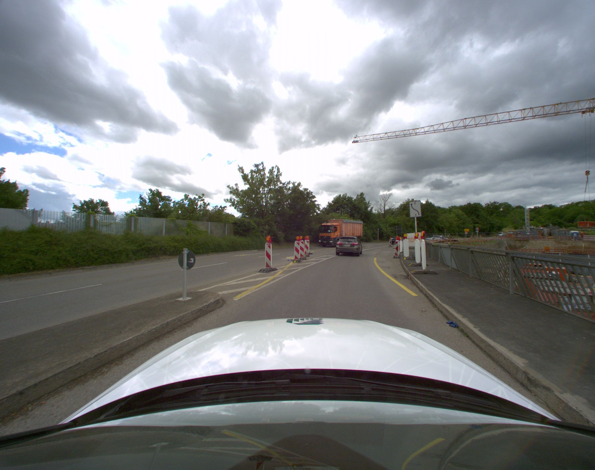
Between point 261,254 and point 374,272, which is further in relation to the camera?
point 261,254

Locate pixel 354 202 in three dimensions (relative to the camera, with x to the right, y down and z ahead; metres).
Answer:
(12.15, -7.16, 51.61)

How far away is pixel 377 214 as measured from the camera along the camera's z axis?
173 feet

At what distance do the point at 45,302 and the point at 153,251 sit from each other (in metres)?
8.78

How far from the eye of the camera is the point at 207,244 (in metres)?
16.9

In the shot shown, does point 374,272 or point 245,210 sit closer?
point 374,272

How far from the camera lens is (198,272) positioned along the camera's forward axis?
8.81 m

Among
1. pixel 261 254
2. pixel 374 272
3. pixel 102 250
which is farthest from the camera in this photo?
pixel 261 254

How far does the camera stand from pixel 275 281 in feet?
23.6

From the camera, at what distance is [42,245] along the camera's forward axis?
9259 millimetres

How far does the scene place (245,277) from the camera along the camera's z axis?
7760 millimetres

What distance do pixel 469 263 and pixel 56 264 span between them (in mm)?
16121

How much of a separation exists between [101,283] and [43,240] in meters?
5.50

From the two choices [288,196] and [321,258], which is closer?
[321,258]

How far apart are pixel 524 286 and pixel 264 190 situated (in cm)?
2534

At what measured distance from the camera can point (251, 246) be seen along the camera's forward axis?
2138 cm

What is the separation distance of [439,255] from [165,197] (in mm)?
49322

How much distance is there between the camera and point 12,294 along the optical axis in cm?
569

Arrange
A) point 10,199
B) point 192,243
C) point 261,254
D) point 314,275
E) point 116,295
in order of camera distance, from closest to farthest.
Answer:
point 116,295, point 314,275, point 192,243, point 261,254, point 10,199

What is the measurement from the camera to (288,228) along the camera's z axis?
30.7m

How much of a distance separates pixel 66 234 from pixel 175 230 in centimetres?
635

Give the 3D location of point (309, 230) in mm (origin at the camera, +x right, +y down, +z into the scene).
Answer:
(1242, -582, 36367)

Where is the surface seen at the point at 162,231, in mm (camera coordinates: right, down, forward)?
(-9679, -161, 15458)
